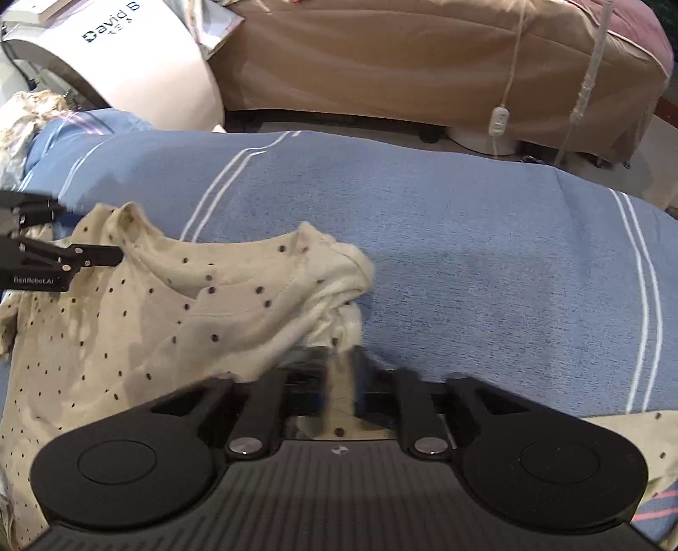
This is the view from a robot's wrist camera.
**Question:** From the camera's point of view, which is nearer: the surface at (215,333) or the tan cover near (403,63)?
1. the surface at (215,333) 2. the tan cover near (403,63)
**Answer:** 1.

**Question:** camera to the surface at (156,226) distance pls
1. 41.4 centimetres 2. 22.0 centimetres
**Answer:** 2.

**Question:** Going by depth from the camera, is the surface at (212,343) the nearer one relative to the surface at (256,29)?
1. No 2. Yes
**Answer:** 2.

